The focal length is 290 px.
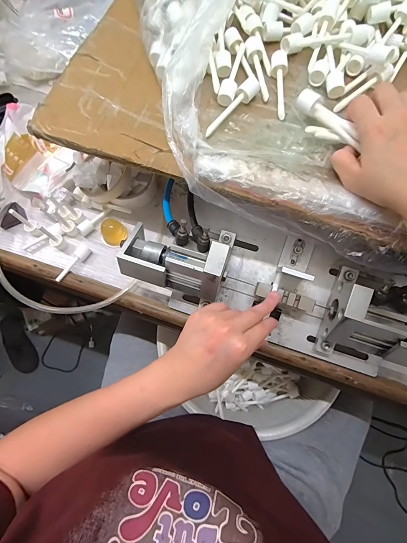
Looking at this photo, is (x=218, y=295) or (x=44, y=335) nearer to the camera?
(x=218, y=295)

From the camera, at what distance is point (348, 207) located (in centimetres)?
27.5

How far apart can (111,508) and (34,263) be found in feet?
1.169

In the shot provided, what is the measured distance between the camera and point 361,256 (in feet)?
0.965

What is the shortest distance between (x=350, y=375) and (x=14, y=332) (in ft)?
3.916

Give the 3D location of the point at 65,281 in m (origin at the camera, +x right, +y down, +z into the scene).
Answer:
(-0.201, 0.015, 0.428)

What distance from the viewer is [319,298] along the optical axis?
14.79 inches

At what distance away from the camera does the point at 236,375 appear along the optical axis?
0.607 m

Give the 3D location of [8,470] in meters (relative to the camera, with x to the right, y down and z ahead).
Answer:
(-0.175, 0.178, 0.264)

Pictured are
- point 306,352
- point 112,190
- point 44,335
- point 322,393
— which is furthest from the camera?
point 44,335

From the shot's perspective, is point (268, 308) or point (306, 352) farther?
point (306, 352)

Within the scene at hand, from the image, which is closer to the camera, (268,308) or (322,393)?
(268,308)

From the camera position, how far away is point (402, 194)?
0.778ft

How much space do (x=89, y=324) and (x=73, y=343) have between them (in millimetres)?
103

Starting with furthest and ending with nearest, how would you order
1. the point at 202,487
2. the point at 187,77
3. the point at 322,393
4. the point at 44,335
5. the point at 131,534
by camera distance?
the point at 44,335 > the point at 322,393 > the point at 187,77 > the point at 202,487 > the point at 131,534

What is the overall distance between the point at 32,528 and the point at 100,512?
2.00 inches

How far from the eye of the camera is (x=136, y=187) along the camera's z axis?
480 millimetres

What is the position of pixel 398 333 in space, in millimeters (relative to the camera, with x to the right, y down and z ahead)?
(206, 65, 309)

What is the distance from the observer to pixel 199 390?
11.43 inches

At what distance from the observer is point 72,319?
3.609 ft

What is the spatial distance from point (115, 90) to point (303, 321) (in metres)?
0.372

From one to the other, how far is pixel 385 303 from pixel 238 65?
316mm

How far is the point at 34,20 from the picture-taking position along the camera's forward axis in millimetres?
501
